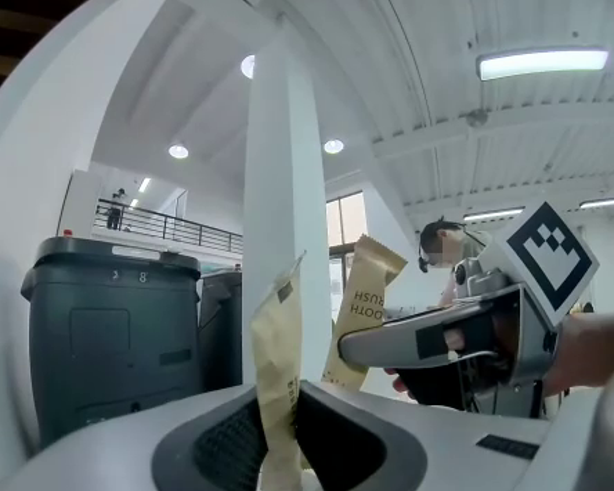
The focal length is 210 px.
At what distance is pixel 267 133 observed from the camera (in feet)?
2.50

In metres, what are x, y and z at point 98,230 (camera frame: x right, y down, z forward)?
(-4.581, -0.533, 3.380)

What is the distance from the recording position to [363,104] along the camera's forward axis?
1787 mm

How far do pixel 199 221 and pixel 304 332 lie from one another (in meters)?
6.17

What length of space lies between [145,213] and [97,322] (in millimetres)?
5791

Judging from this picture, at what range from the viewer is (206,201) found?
6053 mm

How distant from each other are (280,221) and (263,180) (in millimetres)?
194

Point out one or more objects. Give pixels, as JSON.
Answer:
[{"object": "tan paper strip", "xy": [278, 351]}]

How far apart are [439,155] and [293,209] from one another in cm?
269.2

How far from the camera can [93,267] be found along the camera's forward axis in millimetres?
367

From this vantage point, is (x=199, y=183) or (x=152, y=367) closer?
(x=152, y=367)

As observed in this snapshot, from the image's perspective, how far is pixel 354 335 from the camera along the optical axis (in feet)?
0.48

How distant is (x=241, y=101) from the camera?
12.088 ft

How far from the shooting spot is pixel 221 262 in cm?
610.0

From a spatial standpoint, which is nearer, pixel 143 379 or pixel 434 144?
pixel 143 379

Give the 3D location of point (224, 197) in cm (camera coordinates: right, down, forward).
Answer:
(-265.8, -165.2, 654.5)

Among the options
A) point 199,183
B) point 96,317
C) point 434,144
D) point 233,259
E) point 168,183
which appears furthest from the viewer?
point 233,259

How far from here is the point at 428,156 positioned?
8.064 feet
